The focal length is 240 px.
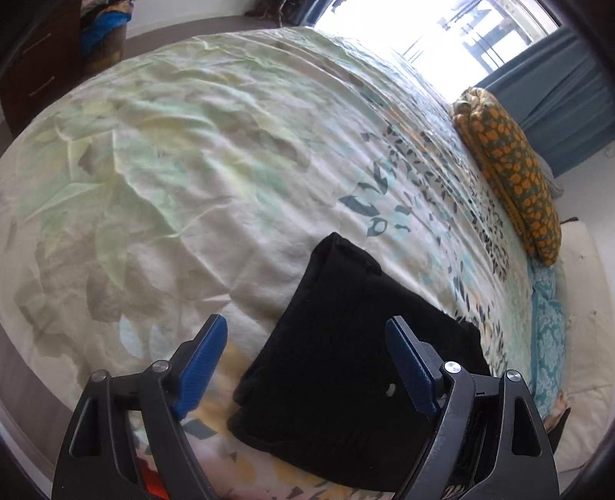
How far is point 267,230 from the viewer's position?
203mm

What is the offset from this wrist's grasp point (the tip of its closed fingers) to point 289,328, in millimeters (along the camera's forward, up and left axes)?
(14, -12, 9)

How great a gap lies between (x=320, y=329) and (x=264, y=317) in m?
0.048

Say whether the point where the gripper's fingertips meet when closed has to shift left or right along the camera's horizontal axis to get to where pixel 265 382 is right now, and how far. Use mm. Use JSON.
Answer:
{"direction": "left", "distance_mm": 23}

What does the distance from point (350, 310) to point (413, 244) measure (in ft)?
0.627

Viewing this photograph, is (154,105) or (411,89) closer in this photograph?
(154,105)

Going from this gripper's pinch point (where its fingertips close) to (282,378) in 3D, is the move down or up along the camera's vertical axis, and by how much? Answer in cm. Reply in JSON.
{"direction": "down", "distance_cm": 4.1}

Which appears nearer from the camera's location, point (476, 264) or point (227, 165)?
point (227, 165)

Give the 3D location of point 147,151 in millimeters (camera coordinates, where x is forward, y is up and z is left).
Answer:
(171, 96, 147)

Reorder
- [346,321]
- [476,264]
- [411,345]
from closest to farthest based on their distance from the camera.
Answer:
[411,345] → [346,321] → [476,264]

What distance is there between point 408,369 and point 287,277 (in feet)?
0.426

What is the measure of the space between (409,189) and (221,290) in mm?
331

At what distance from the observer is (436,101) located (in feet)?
2.775

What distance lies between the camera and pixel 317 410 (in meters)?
0.134

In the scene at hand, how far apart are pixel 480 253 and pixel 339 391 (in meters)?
0.507

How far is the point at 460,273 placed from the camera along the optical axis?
35.7 cm

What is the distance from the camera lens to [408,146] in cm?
41.1

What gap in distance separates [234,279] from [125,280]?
85mm

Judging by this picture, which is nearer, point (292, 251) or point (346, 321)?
point (346, 321)

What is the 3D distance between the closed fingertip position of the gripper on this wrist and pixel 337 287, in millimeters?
42

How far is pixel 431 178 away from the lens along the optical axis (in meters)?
0.412

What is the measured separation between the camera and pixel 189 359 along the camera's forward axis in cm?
7.3

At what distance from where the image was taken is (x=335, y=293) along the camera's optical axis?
0.531ft

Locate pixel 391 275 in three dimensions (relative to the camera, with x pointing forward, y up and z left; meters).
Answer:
(0.259, -0.024, -0.100)

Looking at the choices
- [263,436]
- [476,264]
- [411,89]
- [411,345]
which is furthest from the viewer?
[411,89]

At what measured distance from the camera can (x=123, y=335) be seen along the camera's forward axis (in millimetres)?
119

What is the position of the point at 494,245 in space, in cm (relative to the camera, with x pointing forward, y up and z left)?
(59.0, 3.0, -61.5)
